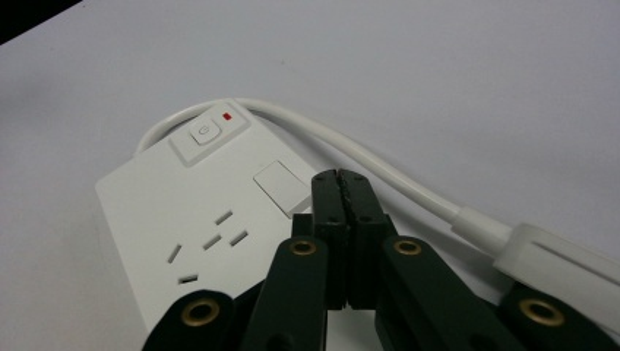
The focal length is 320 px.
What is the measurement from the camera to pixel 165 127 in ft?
0.678

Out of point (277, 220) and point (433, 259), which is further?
point (277, 220)

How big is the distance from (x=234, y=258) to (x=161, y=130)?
126 millimetres

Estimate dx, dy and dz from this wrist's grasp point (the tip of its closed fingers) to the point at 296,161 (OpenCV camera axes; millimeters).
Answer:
(-15, -12, 25)

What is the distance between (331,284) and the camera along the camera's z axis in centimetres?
7.8

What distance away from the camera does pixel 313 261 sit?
0.066m

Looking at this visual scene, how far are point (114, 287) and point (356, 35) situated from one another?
8.57 inches

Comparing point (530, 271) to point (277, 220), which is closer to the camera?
point (530, 271)

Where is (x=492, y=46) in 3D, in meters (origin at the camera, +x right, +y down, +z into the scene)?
(0.113, -0.080, 0.196)

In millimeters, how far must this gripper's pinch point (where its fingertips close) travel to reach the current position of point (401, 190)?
31

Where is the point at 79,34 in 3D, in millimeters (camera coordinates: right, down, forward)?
(-259, -159, 355)

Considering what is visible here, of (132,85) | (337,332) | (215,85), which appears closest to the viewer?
(337,332)

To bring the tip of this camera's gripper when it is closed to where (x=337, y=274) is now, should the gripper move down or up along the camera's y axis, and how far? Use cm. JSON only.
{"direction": "down", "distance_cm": 1.8}

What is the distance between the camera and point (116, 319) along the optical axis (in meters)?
0.137

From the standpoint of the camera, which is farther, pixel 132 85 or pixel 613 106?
pixel 132 85

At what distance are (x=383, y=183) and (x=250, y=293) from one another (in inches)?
3.92

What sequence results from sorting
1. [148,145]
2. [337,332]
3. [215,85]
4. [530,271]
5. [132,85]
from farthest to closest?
1. [132,85]
2. [215,85]
3. [148,145]
4. [337,332]
5. [530,271]

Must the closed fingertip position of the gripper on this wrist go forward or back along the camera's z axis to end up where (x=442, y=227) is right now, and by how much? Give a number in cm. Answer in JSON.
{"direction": "forward", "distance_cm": 2.0}

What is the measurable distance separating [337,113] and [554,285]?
13.2 cm

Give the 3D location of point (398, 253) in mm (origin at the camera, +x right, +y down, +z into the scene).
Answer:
(19, 17, 69)

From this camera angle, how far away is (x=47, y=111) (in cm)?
26.2

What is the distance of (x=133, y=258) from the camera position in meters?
0.125

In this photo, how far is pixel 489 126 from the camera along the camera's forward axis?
15.9cm

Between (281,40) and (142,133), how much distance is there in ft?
0.416

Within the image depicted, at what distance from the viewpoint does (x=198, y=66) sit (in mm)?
256

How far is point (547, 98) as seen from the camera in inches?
6.39

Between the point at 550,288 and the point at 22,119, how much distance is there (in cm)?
36.1
